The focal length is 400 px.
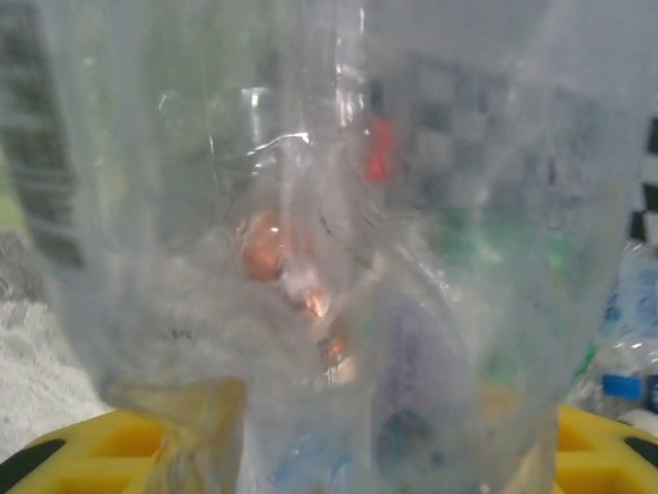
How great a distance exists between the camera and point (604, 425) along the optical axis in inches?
2.59

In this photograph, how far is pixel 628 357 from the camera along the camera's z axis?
389mm

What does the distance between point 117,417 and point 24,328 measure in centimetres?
33.9

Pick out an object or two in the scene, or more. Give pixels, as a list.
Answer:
- clear plastic bottle (307,205)

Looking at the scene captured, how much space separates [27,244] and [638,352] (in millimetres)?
577

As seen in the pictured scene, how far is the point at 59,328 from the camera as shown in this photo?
1.096ft

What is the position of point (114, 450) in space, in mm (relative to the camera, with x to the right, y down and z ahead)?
(-37, 34, 67)

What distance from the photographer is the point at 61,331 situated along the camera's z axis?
334 millimetres

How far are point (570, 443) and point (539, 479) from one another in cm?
1.7

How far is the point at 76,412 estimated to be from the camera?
320 millimetres

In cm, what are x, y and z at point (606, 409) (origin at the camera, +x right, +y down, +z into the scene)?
(28.7, 17.0, 42.1)

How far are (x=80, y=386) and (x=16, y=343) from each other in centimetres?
6.2

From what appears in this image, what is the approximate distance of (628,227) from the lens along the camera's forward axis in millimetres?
446

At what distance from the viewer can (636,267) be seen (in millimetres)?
412

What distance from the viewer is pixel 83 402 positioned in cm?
32.3
